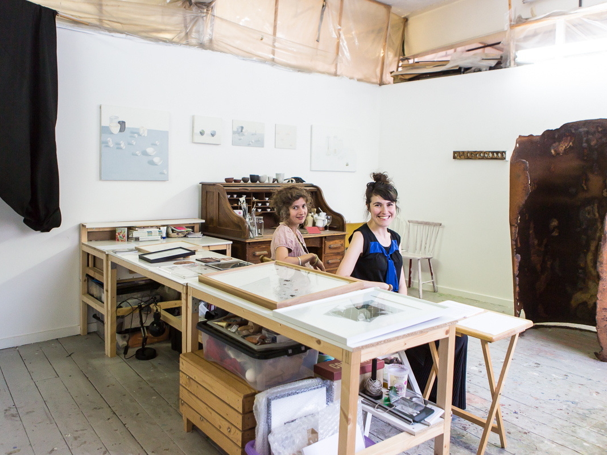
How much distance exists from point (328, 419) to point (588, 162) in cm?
324

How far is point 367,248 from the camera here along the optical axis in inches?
109

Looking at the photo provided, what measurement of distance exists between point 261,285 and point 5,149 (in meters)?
2.32

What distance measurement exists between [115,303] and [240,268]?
1.44m

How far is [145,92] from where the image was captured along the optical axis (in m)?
4.17

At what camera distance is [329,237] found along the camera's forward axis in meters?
4.80

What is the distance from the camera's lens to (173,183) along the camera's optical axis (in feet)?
14.6

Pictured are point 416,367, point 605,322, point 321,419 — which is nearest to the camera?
point 321,419

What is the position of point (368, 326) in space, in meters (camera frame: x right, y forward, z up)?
(0.23, 1.65, -0.35)

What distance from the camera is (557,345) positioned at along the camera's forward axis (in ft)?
13.0

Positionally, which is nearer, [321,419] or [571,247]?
[321,419]

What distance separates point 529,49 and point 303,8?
247 centimetres

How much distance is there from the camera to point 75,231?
12.9ft

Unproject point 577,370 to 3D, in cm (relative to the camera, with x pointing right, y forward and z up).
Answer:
(205, 344, -107)

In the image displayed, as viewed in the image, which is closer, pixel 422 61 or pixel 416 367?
pixel 416 367

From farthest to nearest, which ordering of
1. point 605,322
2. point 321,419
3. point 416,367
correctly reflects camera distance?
point 605,322 > point 416,367 > point 321,419

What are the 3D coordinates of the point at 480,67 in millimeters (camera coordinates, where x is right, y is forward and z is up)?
(2033, 5316, 1833)

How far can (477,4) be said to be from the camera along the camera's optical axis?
17.7 feet

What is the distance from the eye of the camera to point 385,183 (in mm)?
2777

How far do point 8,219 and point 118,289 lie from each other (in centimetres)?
97

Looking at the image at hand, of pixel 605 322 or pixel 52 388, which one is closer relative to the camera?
pixel 52 388

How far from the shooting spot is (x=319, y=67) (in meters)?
5.50

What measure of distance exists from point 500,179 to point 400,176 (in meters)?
1.33
